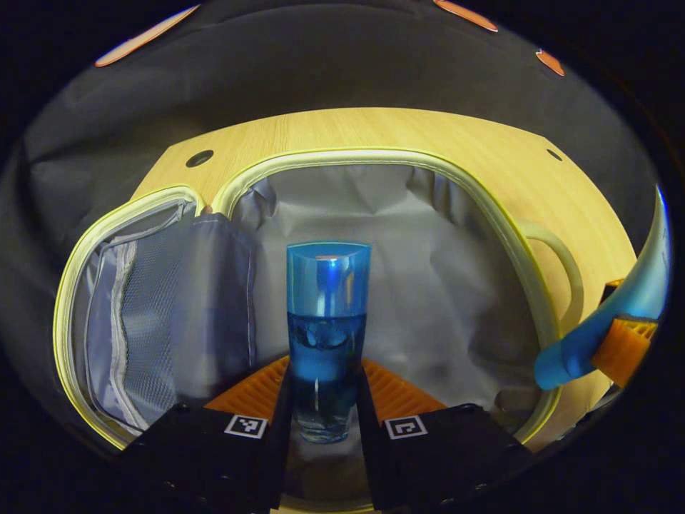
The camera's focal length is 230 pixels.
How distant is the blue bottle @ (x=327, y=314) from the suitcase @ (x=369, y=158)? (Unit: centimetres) 16.0
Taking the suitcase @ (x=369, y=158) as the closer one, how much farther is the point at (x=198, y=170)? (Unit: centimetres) 10.7
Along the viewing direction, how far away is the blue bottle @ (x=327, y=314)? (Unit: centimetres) 10.4
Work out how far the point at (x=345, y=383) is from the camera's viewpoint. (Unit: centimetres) 10.8
